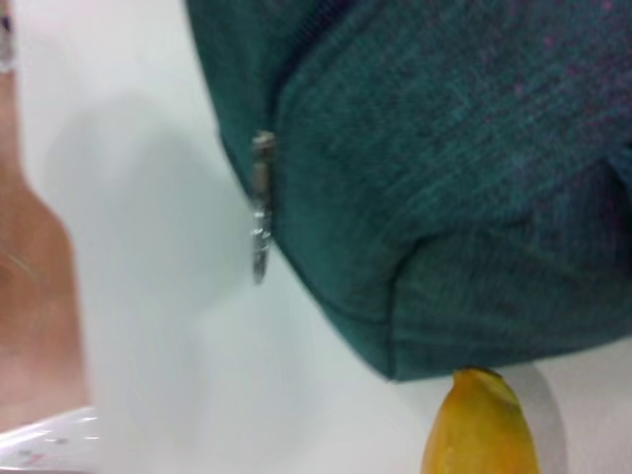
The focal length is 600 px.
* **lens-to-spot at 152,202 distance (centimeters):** 32
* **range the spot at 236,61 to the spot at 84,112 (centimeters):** 24
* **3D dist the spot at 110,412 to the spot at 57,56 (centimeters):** 21
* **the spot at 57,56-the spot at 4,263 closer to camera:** spot at 57,56
